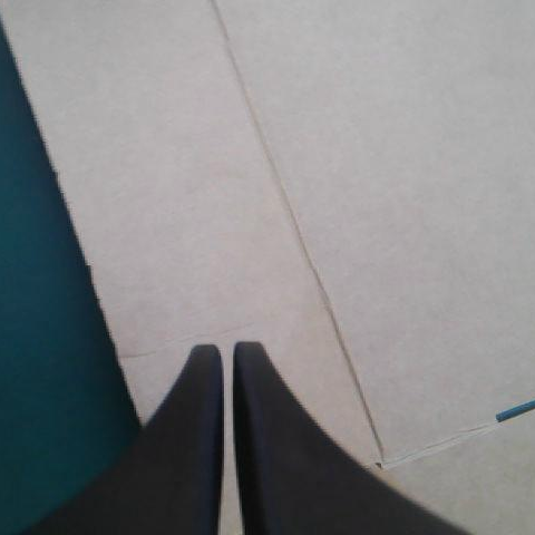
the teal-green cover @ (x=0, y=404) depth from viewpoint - 25.1 cm.
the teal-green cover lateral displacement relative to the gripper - Left: 10.1 cm.
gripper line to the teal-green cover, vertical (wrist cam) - Down: 8.7 cm.
